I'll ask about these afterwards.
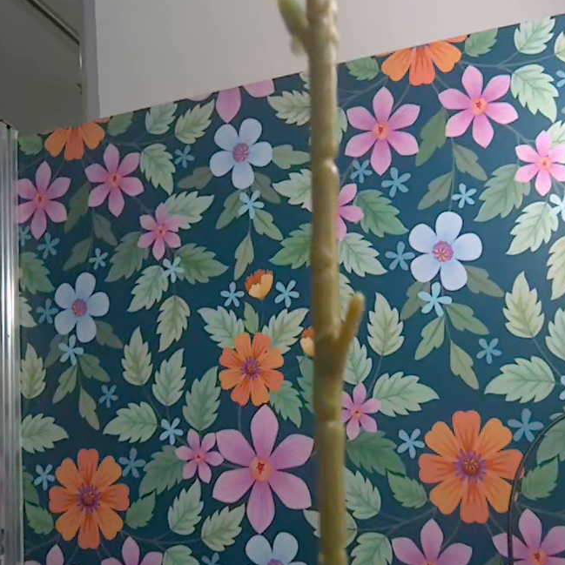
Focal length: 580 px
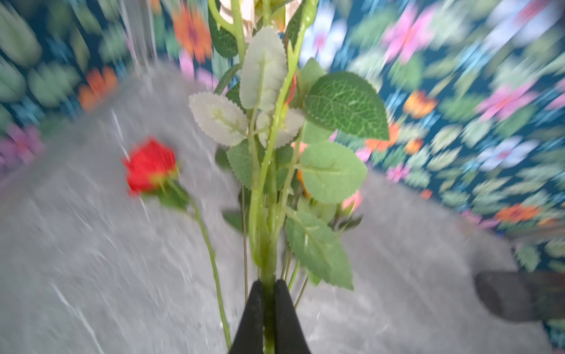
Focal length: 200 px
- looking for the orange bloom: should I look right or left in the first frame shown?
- right
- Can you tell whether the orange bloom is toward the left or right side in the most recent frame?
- right
